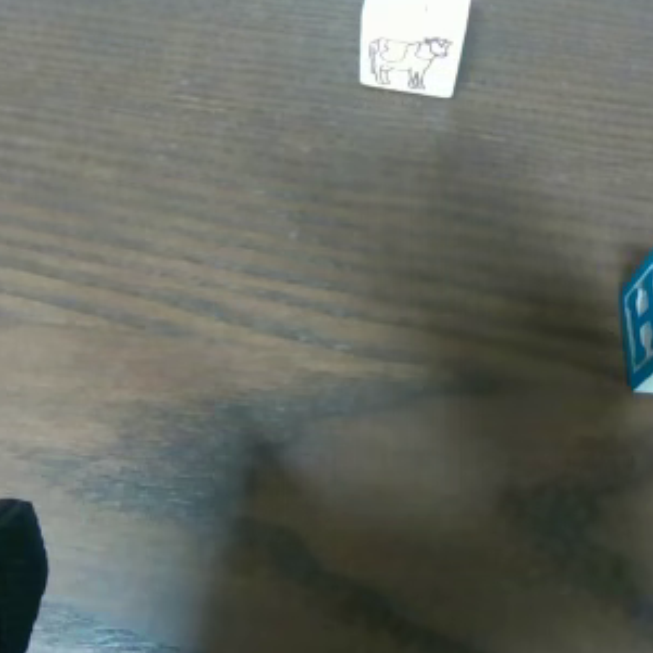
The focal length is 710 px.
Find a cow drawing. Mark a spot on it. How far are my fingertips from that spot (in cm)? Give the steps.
Where the fingertips would meet: pixel (351, 541), depth ≈ 9.5 cm
Cow drawing: pixel (393, 55), depth ≈ 21.4 cm
Forward = object depth − fingertip depth = 21.4 − 9.5 = 11.9 cm
Right of the fingertips ≈ 1.2 cm
Down from the fingertips ≈ -10.6 cm
Straight-line distance = √(forward² + right² + down²) = √(11.9² + 1.2² + (-10.6)²) = 16.0 cm
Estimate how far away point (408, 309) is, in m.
0.197
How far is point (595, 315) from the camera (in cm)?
19.8
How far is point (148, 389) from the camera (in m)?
0.186
